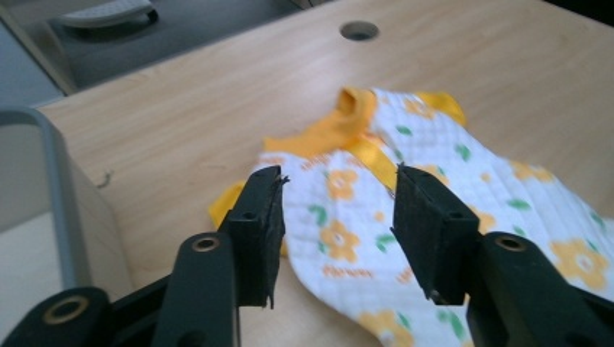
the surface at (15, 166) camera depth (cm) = 20.9
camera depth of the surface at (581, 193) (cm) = 24.6
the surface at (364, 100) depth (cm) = 26.6
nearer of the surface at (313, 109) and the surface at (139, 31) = surface at (313, 109)
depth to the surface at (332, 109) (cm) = 31.1
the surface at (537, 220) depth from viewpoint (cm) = 21.5
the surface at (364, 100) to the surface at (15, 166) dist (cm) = 25.7
